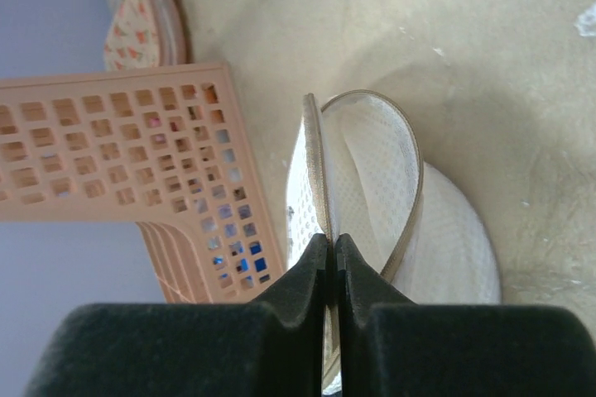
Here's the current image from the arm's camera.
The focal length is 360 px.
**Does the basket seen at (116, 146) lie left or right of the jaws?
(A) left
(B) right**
(A) left

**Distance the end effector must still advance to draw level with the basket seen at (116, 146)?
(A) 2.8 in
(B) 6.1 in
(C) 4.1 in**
(B) 6.1 in

